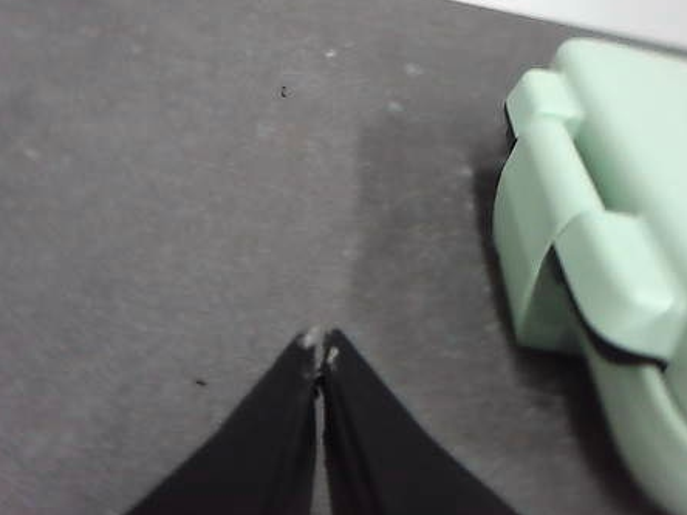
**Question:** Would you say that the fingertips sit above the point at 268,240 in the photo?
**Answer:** No.

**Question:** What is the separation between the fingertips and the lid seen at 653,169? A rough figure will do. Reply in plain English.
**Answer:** The fingertips are 19 cm from the lid seen at 653,169.

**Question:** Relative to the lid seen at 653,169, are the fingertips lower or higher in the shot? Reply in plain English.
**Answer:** The fingertips are lower in the shot.

